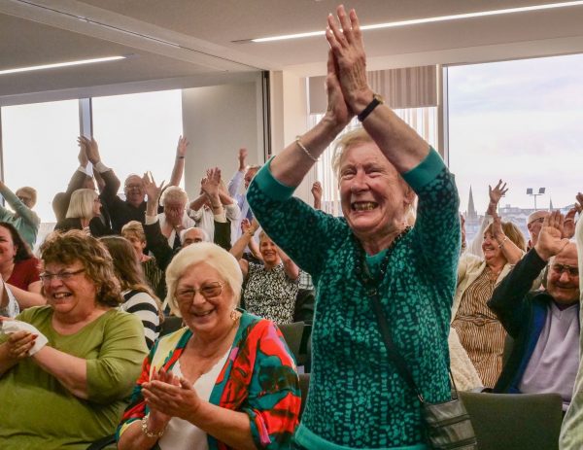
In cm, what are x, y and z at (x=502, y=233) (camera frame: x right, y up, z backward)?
(137, -6, -482)

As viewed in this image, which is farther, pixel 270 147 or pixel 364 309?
pixel 270 147

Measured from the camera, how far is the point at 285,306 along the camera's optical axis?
16.8 ft

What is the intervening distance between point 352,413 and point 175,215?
4994 mm

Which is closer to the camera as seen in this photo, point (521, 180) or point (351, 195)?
point (351, 195)

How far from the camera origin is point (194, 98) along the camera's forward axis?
9.60 m

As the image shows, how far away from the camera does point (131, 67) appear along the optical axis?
816 centimetres

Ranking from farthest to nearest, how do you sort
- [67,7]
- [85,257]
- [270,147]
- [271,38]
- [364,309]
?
[270,147] > [271,38] > [67,7] > [85,257] > [364,309]

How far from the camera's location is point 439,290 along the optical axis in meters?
1.41

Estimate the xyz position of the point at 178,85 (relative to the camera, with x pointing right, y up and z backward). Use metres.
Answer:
(-1.40, 1.73, -9.17)

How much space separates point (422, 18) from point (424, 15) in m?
0.15

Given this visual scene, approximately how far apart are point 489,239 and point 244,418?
3.09 meters

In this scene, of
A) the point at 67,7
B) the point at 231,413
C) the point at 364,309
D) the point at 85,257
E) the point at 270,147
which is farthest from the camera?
the point at 270,147

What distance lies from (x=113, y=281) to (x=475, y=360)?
227 cm

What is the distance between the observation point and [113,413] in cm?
268

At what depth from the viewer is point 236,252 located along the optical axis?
5473mm

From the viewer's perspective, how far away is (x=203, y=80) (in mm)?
9117

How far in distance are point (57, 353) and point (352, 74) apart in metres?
1.72

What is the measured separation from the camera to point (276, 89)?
9.06 m

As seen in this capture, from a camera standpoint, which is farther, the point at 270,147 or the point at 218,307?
the point at 270,147

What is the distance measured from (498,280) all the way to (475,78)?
17.8 feet

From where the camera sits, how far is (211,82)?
923cm

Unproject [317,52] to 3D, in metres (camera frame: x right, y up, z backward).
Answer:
(0.28, 1.89, -8.13)
